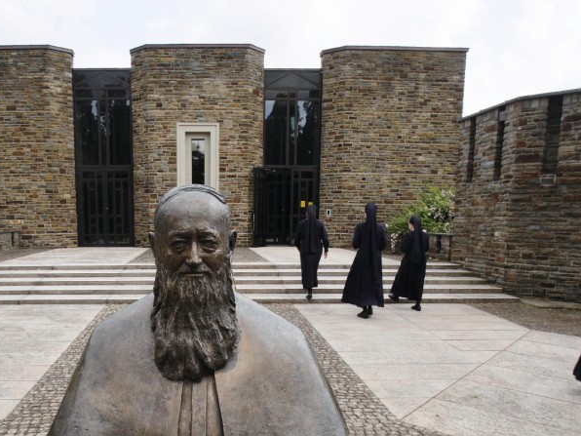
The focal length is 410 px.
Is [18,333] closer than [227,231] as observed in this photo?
No

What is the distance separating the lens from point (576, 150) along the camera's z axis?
30.2 ft

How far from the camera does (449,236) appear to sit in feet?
38.1

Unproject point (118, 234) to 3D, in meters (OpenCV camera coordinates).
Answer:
(-6.26, 0.58, 14.05)

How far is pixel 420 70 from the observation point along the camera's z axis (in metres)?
15.3

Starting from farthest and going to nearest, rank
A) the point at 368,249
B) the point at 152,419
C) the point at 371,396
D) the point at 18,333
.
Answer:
the point at 368,249
the point at 18,333
the point at 371,396
the point at 152,419

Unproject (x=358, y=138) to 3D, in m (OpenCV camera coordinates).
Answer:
(2.13, -2.72, 15.10)

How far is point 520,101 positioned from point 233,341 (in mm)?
9786

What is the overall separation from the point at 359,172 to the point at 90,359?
14.2 m

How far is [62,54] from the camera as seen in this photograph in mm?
12853

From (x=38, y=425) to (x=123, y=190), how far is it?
11802 millimetres

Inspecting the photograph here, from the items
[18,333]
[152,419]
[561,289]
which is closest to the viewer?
[152,419]

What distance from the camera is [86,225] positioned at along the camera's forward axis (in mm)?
13743

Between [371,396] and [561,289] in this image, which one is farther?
[561,289]

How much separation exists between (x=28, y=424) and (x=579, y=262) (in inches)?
385

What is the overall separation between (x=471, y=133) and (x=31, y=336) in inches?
412

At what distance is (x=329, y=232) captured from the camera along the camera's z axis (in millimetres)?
15033

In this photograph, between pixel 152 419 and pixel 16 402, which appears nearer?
pixel 152 419

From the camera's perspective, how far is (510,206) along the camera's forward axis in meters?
9.65

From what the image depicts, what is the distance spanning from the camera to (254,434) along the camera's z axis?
1.38m

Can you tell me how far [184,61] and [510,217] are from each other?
10.1m

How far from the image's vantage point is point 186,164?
13635 mm

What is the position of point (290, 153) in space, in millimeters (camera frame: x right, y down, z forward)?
(-161, -2295, 15258)
